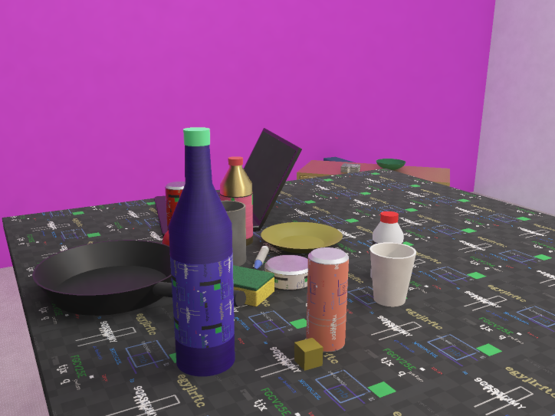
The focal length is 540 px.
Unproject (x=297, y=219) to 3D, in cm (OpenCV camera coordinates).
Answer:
(4.7, 2.7, 129.4)

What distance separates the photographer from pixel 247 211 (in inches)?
43.37

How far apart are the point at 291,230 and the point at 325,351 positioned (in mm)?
483

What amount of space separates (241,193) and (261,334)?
0.379 m

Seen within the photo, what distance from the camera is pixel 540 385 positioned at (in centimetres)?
65.5

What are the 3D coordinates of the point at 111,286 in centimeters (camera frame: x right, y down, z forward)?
(-28.0, 13.3, 91.4)

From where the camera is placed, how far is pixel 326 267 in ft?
2.248

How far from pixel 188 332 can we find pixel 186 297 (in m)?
0.047

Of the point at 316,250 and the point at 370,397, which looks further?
the point at 316,250

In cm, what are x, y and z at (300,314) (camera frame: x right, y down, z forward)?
(3.5, 16.3, 83.0)

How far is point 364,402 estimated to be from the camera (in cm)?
62.2

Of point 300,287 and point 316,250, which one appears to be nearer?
point 316,250

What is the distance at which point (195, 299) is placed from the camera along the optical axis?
641 mm

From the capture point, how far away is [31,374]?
2.005m

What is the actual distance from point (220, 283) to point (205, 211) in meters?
0.091

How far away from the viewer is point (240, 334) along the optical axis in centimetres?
77.1

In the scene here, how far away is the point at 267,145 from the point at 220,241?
0.773 metres

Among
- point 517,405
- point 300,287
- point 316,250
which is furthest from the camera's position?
point 300,287

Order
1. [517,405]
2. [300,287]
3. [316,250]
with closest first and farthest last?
1. [517,405]
2. [316,250]
3. [300,287]

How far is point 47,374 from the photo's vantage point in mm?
674

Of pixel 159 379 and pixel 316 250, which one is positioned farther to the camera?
pixel 316 250

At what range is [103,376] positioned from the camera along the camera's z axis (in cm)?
67.0

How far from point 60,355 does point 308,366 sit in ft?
1.077
